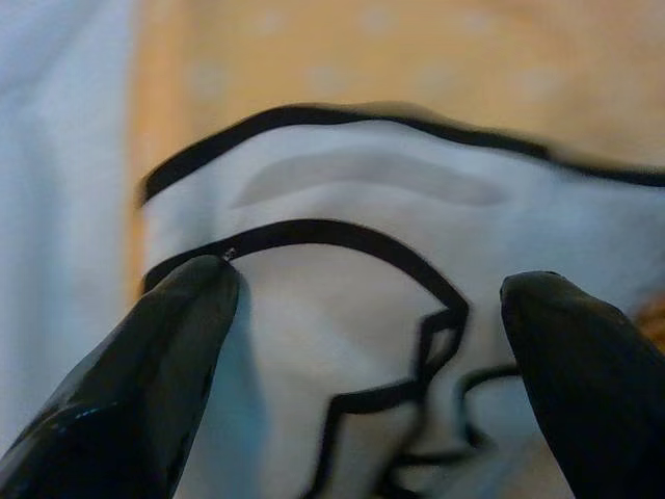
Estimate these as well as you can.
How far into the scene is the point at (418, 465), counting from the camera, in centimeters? 10.6 cm
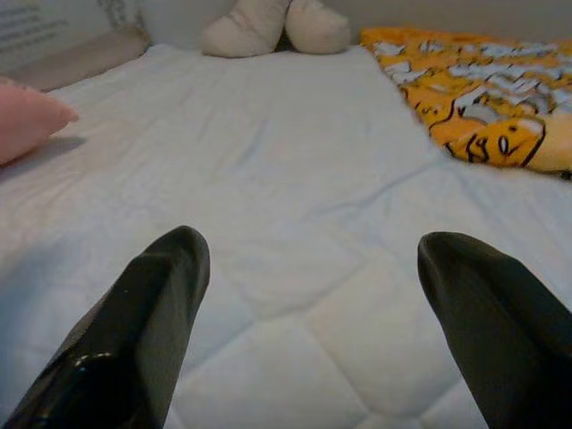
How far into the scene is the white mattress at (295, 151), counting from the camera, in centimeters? 53.4 cm
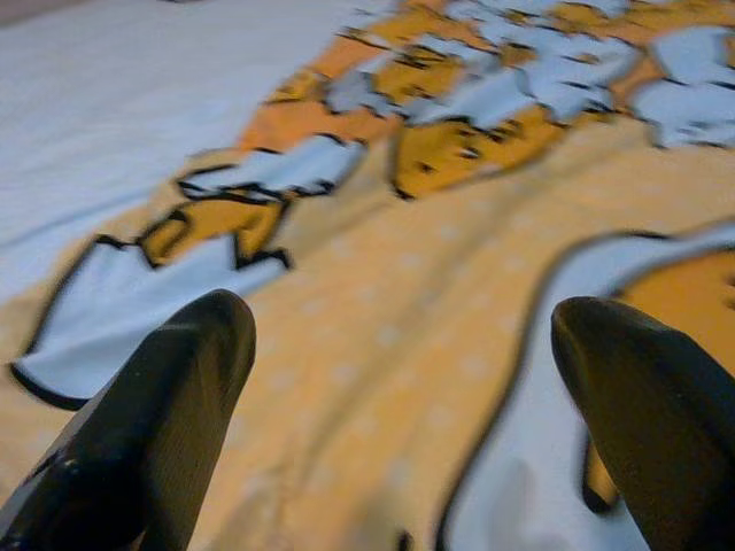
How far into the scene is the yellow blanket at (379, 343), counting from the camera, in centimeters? 20.8 cm
